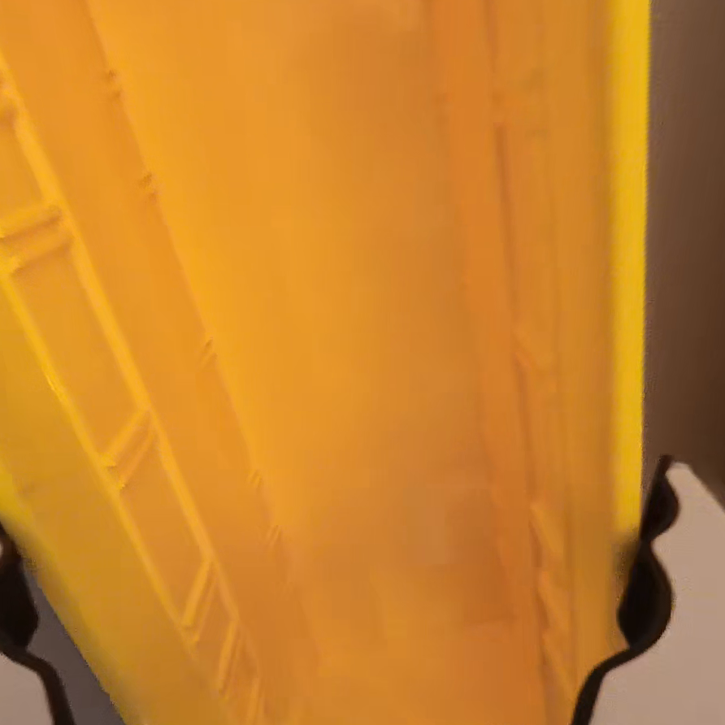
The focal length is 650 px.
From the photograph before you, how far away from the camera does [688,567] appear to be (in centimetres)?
9.3

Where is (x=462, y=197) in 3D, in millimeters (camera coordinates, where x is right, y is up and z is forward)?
(25, 39, 183)

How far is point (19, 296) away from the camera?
0.395 feet

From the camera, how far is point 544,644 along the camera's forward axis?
0.571 ft

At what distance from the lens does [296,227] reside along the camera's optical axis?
0.20 meters

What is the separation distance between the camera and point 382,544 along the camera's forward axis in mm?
231

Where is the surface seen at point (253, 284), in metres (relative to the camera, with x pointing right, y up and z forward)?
(-0.033, 0.020, 0.201)

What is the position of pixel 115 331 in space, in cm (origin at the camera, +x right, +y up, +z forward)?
(-5.6, 0.5, 15.0)

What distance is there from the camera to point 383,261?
7.83 inches

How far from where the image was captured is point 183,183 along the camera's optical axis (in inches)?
7.50

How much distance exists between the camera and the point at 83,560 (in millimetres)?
119

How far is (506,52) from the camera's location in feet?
0.43
